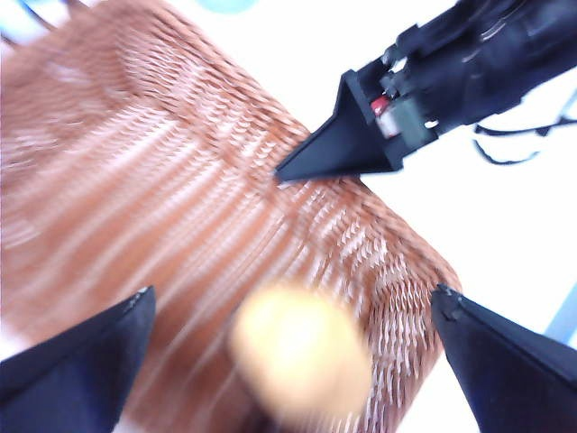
the depth move for the blurred potato at [302, 356] to reach the basket at [163, 180], relative to the camera, is farther
To reach the basket at [163, 180], the blurred potato at [302, 356] would have to move horizontally in the image, toward the left.
Sliding the basket at [163, 180] over to the blurred potato at [302, 356] would move it in the image in this vertical direction: down.
